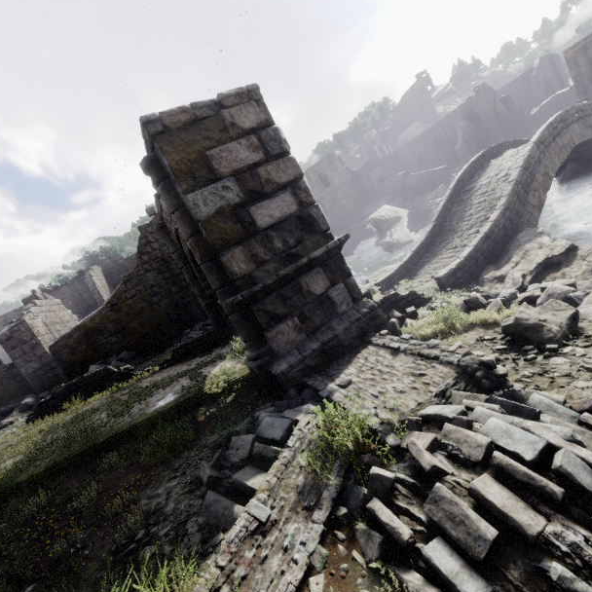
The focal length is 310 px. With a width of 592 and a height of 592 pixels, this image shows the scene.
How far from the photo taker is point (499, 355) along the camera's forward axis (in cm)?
530

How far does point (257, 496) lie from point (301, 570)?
88 centimetres

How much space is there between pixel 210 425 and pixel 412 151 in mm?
54881

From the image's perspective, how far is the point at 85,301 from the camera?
32629 mm

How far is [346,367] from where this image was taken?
6.37 m

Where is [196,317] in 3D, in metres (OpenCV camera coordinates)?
(-5.39, 1.17, 16.92)

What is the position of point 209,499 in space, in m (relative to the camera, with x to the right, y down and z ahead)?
(-1.16, 2.74, 4.26)

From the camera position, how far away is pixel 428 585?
254cm

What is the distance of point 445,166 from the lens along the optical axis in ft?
120

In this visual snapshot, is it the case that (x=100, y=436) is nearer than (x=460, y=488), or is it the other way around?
(x=460, y=488)

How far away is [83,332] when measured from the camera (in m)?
15.4

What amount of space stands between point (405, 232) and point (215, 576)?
34996mm

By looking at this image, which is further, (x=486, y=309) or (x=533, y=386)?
(x=486, y=309)

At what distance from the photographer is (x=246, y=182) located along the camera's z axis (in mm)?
6518

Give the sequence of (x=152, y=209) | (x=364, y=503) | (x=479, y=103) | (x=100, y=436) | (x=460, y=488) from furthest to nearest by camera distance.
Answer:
(x=479, y=103)
(x=152, y=209)
(x=100, y=436)
(x=364, y=503)
(x=460, y=488)

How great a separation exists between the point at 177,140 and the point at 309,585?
6.93 metres

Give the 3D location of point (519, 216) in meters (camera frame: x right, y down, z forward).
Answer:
(9.06, -3.23, 12.49)

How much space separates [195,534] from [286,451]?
4.81 feet

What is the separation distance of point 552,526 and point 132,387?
34.7 ft

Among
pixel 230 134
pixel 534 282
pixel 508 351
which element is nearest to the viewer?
pixel 508 351

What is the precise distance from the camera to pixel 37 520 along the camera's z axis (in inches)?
206

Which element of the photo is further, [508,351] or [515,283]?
[515,283]

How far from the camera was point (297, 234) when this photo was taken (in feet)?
22.6
